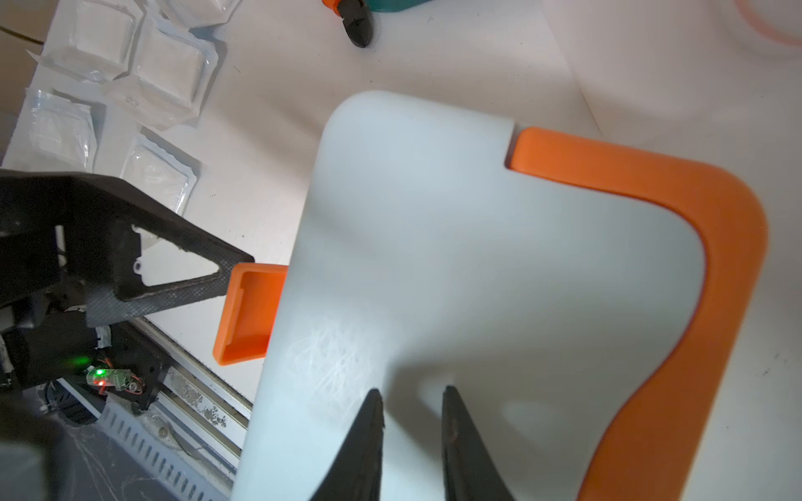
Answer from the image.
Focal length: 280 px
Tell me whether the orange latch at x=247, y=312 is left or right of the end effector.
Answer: Left
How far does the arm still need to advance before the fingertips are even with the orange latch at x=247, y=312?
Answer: 2.3 inches
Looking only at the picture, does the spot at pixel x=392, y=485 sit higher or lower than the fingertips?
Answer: Lower
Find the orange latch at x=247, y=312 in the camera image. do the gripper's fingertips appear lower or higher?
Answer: Lower
